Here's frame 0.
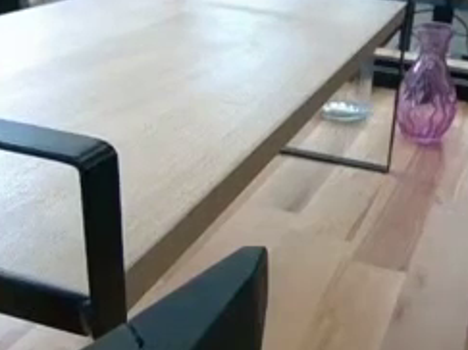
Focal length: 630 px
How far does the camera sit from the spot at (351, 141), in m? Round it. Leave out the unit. 0.59
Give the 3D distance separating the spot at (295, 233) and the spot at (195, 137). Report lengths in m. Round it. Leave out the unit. 0.23
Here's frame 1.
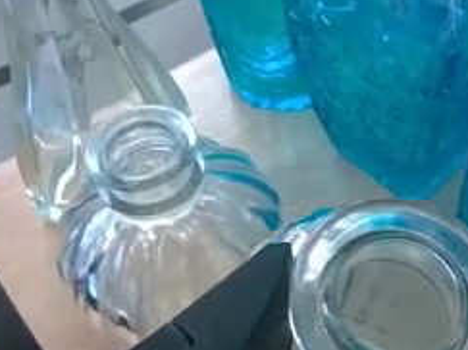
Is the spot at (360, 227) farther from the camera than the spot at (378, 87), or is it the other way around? spot at (378, 87)
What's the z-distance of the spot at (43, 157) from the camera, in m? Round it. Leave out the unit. 0.21
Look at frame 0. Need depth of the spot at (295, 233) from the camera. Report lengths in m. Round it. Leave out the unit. 0.44
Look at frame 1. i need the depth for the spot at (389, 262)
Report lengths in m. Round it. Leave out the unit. 0.10
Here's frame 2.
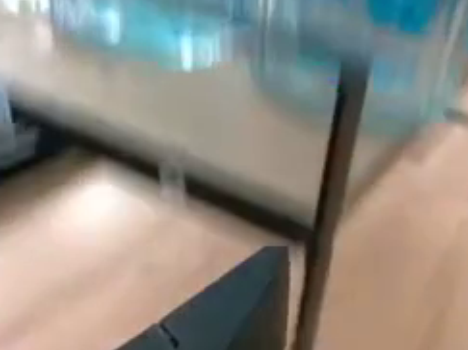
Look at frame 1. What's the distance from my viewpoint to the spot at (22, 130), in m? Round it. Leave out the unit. 0.21
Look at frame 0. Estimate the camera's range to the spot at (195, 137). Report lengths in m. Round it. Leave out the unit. 0.22
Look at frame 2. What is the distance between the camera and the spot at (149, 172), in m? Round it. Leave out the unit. 0.15
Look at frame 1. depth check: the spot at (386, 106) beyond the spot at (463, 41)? yes
